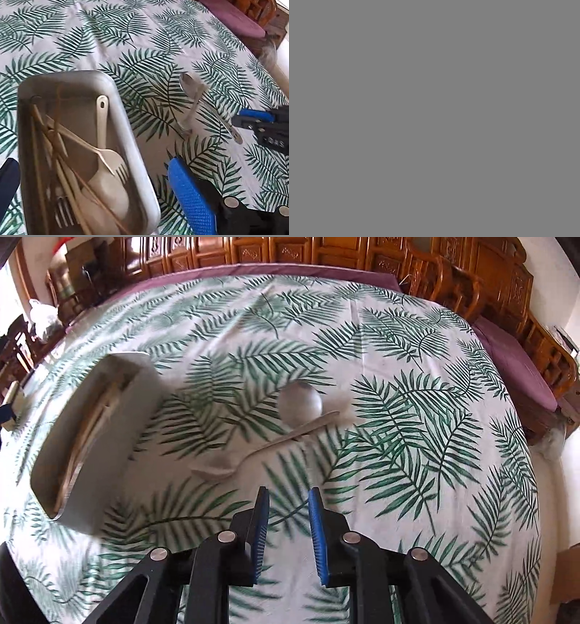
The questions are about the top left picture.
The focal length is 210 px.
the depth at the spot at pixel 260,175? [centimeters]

approximately 32.4 cm

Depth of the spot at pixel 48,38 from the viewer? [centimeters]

approximately 36.4 cm

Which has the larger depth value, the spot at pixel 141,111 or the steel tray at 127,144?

the spot at pixel 141,111

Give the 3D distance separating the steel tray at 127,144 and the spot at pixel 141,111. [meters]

approximately 0.092 m

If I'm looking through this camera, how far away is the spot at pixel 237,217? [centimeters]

approximately 7.7 cm

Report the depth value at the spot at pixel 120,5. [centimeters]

approximately 52.5 cm

